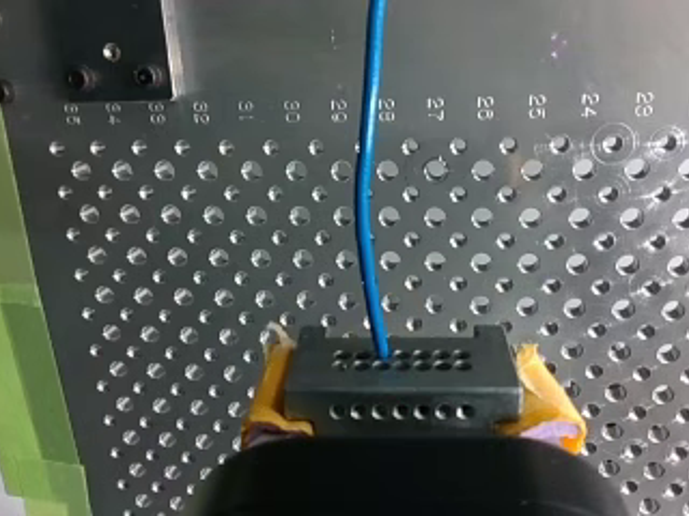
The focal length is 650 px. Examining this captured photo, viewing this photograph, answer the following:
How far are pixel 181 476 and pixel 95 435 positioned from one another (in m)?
0.050

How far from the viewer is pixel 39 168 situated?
30.8cm

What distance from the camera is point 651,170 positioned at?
25.0cm

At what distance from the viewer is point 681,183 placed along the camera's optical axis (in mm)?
249

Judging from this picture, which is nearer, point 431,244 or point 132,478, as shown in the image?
point 431,244

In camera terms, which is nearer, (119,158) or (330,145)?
(330,145)

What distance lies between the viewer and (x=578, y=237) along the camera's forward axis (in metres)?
0.265

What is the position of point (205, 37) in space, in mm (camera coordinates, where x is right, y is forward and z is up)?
(-56, 273, 90)

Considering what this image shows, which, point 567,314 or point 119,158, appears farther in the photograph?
point 119,158

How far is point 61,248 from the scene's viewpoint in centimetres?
31.9

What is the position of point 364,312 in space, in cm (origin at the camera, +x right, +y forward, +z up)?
(0.9, 29.6, -2.5)

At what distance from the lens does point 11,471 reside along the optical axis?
1.221ft

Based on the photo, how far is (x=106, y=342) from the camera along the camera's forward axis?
331 mm

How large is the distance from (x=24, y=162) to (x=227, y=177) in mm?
96

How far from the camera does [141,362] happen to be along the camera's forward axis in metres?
0.331

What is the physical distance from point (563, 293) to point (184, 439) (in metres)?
0.205

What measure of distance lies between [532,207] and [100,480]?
0.272 m

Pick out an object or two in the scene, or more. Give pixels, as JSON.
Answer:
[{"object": "blue cable", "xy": [364, 216]}, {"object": "black perforated block", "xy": [405, 377]}]
